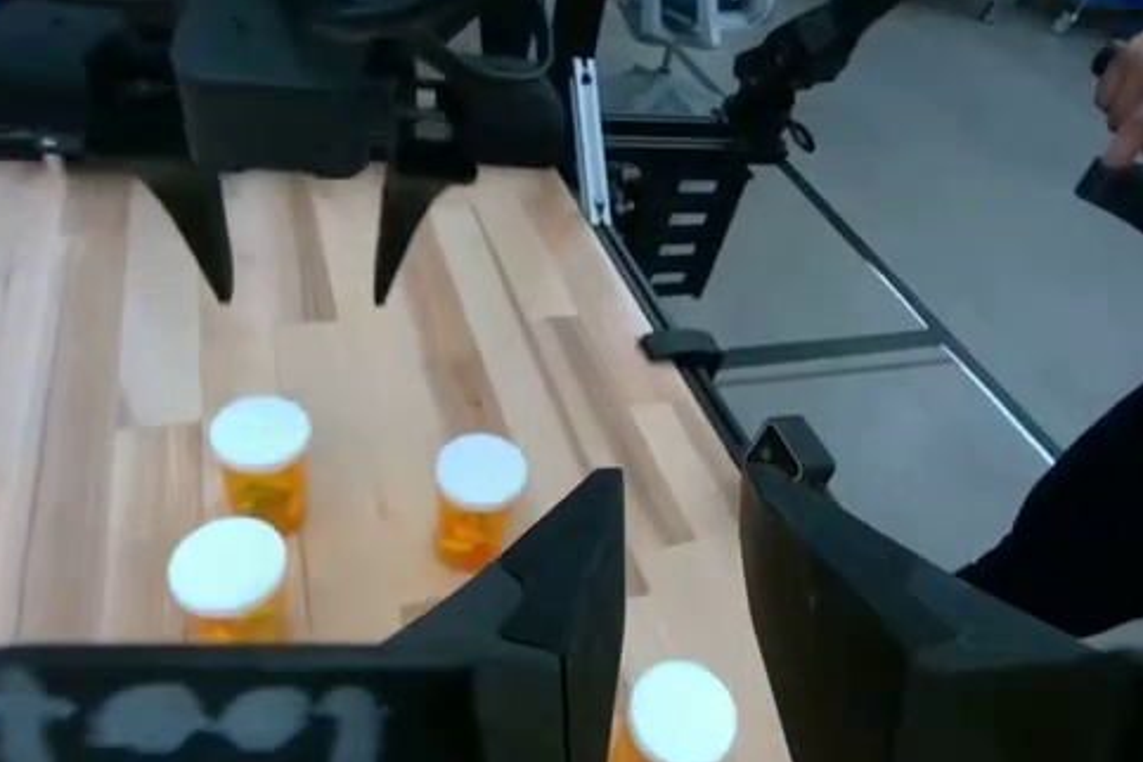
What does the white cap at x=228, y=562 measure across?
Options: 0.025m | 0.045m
0.045m
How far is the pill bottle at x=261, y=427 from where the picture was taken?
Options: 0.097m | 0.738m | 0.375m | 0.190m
0.375m
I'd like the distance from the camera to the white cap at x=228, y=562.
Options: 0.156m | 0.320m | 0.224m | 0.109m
0.320m
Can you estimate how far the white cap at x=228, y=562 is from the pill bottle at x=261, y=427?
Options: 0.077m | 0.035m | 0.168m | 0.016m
0.077m
